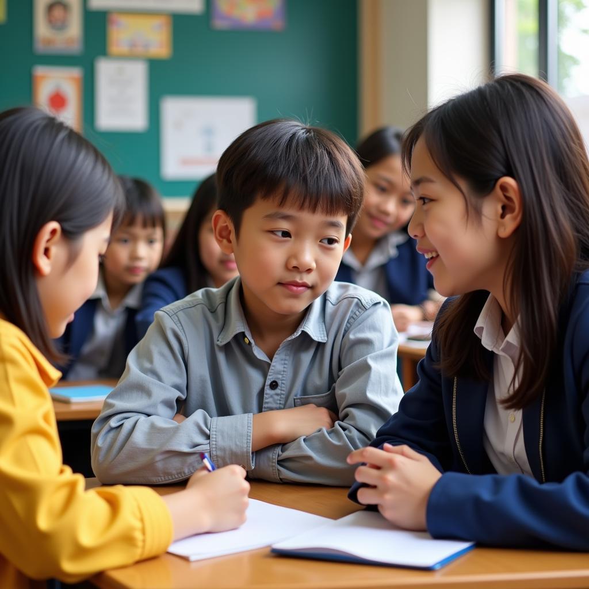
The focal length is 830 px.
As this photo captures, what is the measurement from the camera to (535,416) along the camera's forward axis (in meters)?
1.10

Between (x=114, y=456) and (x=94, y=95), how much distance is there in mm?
3716

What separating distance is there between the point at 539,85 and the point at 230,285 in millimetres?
671

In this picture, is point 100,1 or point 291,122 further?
point 100,1

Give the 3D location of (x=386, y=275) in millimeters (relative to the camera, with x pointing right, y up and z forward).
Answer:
(378, 79, 3412)

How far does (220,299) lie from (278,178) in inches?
9.8

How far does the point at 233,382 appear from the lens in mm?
1415

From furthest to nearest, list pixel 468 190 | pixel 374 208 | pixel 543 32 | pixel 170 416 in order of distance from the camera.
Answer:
pixel 543 32 > pixel 374 208 > pixel 170 416 > pixel 468 190

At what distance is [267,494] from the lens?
120cm

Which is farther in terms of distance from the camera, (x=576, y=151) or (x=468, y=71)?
(x=468, y=71)

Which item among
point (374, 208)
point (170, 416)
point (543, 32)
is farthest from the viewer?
point (543, 32)

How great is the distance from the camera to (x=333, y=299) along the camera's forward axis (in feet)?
4.90

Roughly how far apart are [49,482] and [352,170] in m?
0.81

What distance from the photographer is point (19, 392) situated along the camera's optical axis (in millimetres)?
904

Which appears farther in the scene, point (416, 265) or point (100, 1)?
point (100, 1)

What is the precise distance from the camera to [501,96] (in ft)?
3.61

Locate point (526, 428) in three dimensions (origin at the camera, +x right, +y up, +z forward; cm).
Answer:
(31, -18, 111)

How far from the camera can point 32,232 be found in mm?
974

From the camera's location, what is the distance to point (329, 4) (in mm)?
4906

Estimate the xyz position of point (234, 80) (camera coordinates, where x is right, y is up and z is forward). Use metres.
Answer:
(-0.35, 1.24, 4.81)

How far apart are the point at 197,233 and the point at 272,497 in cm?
176

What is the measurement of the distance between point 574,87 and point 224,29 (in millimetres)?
2031

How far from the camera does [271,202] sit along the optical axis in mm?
1402
